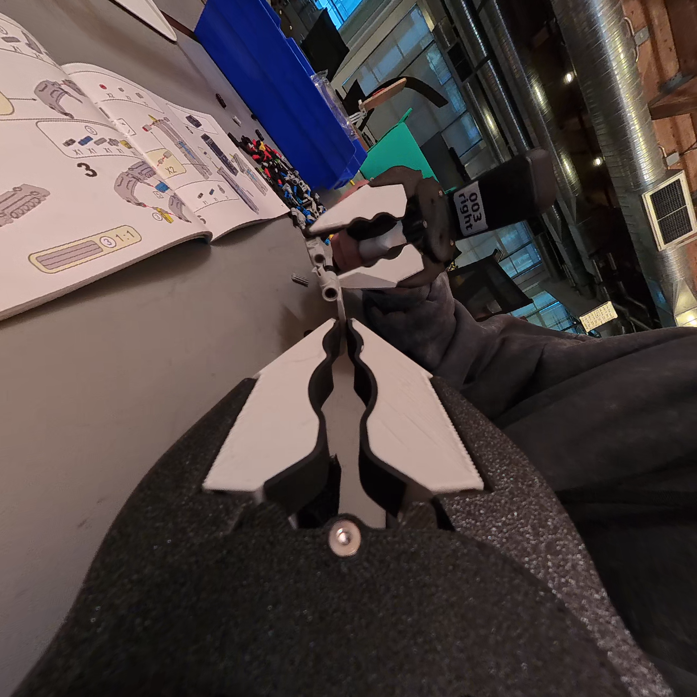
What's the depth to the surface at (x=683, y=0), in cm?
About 249.7 centimeters.
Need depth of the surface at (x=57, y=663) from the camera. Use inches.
About 1.6 inches.
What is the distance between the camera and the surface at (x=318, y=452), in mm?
About 71 millimeters.
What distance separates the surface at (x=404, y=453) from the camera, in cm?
About 7.1 centimeters.
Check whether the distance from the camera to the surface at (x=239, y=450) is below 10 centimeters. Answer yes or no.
Yes.
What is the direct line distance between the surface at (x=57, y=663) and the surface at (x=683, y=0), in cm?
About 484.8 centimeters.
